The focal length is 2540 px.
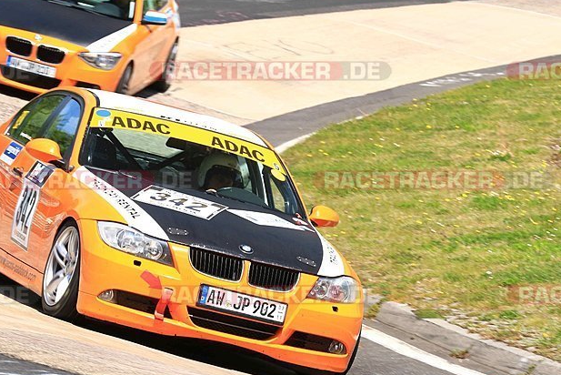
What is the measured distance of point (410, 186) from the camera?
28.9 m

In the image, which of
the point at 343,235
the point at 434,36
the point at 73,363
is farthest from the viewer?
the point at 434,36

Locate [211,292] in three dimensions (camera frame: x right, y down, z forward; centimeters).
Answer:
(-42, 64, 1538)

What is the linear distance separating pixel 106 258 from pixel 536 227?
34.8 feet

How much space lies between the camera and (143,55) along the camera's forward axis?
34971mm

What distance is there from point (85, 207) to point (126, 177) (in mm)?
1158

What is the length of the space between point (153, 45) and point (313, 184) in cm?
703

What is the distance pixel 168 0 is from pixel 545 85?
6.70 m

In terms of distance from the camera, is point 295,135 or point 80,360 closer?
point 80,360

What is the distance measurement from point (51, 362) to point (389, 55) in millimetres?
34836

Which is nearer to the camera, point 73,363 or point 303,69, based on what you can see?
point 73,363

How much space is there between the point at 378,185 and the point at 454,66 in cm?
1773

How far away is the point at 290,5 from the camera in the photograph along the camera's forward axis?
55810 mm

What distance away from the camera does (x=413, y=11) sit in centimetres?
5714

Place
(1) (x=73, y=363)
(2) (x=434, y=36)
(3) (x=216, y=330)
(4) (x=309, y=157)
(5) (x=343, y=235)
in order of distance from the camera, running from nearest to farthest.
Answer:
(1) (x=73, y=363), (3) (x=216, y=330), (5) (x=343, y=235), (4) (x=309, y=157), (2) (x=434, y=36)

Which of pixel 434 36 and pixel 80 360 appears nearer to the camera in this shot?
pixel 80 360

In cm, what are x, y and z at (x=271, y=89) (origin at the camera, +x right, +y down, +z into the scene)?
(-14, -155, 4023)

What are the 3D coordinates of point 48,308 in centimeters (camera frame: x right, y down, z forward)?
(-148, 77, 1627)

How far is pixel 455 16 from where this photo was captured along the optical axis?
186 ft

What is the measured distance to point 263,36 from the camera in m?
47.4

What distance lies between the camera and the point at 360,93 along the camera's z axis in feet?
136

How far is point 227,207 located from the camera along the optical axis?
1701 cm

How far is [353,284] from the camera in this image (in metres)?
16.7
